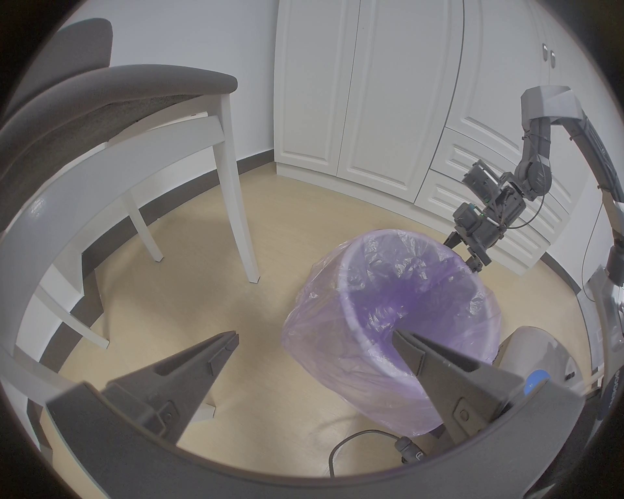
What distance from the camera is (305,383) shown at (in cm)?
28.5

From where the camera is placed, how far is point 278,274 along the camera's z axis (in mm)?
472

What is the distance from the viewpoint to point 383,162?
65.5 centimetres

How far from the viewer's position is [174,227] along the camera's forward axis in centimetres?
57.5

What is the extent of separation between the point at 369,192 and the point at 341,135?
0.304m

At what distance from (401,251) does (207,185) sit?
0.950 m

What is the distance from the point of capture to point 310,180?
35.79 inches

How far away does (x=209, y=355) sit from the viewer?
6.5 cm

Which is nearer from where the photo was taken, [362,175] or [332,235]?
[332,235]

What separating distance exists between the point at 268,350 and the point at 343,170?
79.4 centimetres

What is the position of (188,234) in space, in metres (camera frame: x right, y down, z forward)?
(-0.467, -0.062, 0.554)

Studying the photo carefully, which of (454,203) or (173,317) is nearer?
(173,317)

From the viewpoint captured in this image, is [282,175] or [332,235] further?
[282,175]

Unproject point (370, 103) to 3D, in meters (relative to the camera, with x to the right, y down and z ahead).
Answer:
(0.236, -0.593, 0.522)

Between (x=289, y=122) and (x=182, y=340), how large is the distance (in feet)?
3.225

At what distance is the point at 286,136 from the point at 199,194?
554 mm

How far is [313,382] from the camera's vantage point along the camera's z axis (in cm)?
28.8

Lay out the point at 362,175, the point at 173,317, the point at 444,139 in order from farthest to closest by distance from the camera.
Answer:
the point at 362,175
the point at 444,139
the point at 173,317

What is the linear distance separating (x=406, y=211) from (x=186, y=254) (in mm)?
937

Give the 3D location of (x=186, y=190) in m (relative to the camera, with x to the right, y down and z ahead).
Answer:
(-0.617, -0.295, 0.686)

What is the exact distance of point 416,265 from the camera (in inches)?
10.22

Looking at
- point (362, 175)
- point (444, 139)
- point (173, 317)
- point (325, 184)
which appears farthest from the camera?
point (325, 184)

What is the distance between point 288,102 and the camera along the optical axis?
0.660 meters
